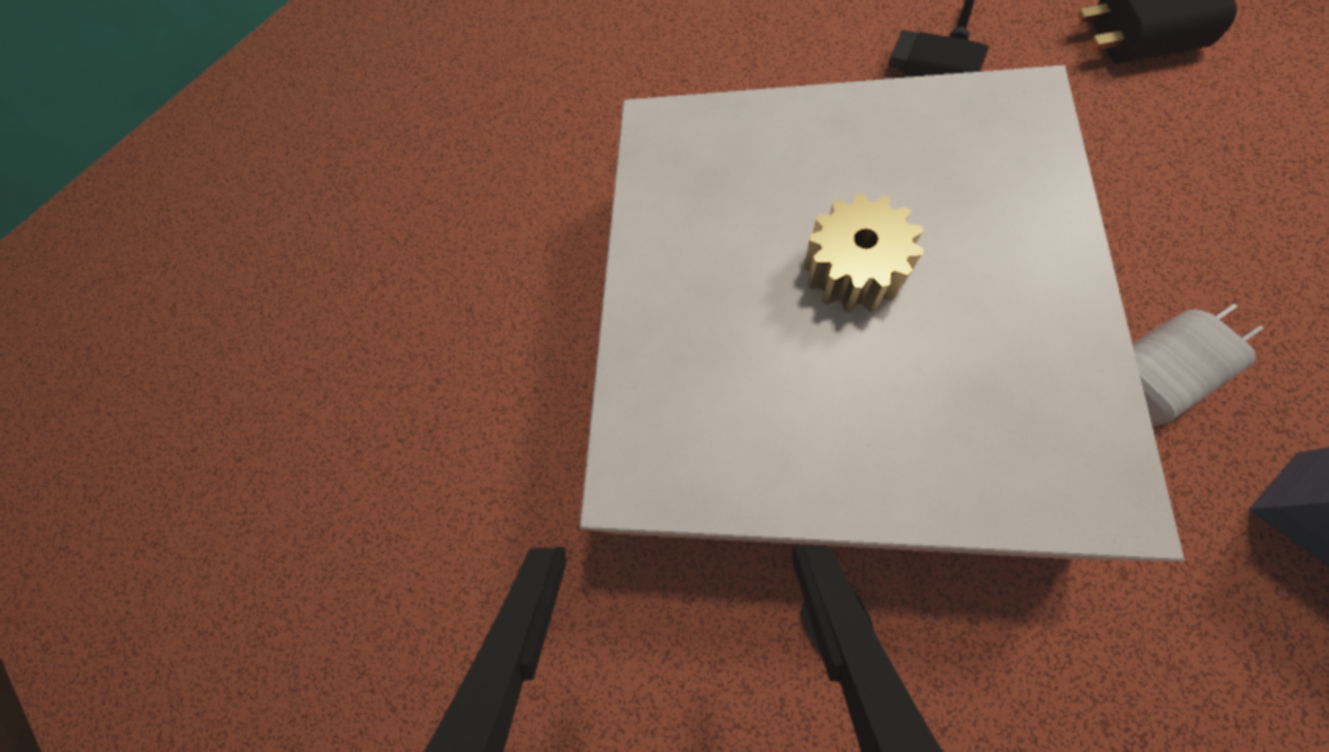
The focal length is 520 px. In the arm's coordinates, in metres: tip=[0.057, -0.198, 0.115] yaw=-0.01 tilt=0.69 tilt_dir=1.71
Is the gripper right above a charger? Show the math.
Charger: at (1188, 361)
Going straight down, the gripper lands at: (716, 553)
Gap right in the image ≈ 0.201 m
Gap up in the image ≈ 0.076 m
Image right, in the arm's axes = (cos(yaw), sin(yaw)) = (cos(-0.01), sin(-0.01)) = (1.000, -0.010)
Image up, in the arm's axes = (-sin(yaw), cos(yaw)) = (0.010, 1.000)
Move = gap right × image right + gap up × image up = 0.201 × (1.000, -0.010) + 0.076 × (0.010, 1.000) = (0.202, 0.074) m
Target = tip + move = (0.057, -0.198) + (0.202, 0.074) = (0.259, -0.124) m
Distance to move = √(0.202² + 0.074²) = 0.215 m
Lined up (within 0.02 m)? 0.215 ≥ 0.02, so no
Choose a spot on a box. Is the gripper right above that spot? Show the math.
Box: at (892, 390)
Going straight down, the gripper lands at: (716, 553)
Gap right in the image ≈ 0.073 m
Gap up in the image ≈ 0.059 m
Image right, in the arm's axes = (cos(yaw), sin(yaw)) = (cos(-0.01), sin(-0.01)) = (1.000, -0.010)
Image up, in the arm's axes = (-sin(yaw), cos(yaw)) = (0.010, 1.000)
Move = gap right × image right + gap up × image up = 0.073 × (1.000, -0.010) + 0.059 × (0.010, 1.000) = (0.074, 0.058) m
Target = tip + move = (0.057, -0.198) + (0.074, 0.058) = (0.131, -0.140) m
Distance to move = √(0.074² + 0.058²) = 0.094 m
Lined up (within 0.02 m)? 0.094 ≥ 0.02, so no
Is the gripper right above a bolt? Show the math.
Bolt: at (963, 21)
Going straight down, the gripper lands at: (716, 553)
Gap right in the image ≈ 0.162 m
Gap up in the image ≈ 0.311 m
Image right, in the arm's axes = (cos(yaw), sin(yaw)) = (cos(-0.01), sin(-0.01)) = (1.000, -0.010)
Image up, in the arm's axes = (-sin(yaw), cos(yaw)) = (0.010, 1.000)
Move = gap right × image right + gap up × image up = 0.162 × (1.000, -0.010) + 0.311 × (0.010, 1.000) = (0.165, 0.309) m
Target = tip + move = (0.057, -0.198) + (0.165, 0.309) = (0.222, 0.111) m
Distance to move = √(0.165² + 0.309²) = 0.350 m
Lined up (within 0.02 m)? 0.350 ≥ 0.02, so no
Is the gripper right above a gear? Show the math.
Gear: at (856, 262)
Going straight down, the gripper lands at: (716, 553)
Gap right in the image ≈ 0.061 m
Gap up in the image ≈ 0.104 m
Image right, in the arm's axes = (cos(yaw), sin(yaw)) = (cos(-0.01), sin(-0.01)) = (1.000, -0.010)
Image up, in the arm's axes = (-sin(yaw), cos(yaw)) = (0.010, 1.000)
Move = gap right × image right + gap up × image up = 0.061 × (1.000, -0.010) + 0.104 × (0.010, 1.000) = (0.062, 0.103) m
Target = tip + move = (0.057, -0.198) + (0.062, 0.103) = (0.119, -0.095) m
Distance to move = √(0.062² + 0.103²) = 0.120 m
Lined up (within 0.02 m)? 0.120 ≥ 0.02, so no
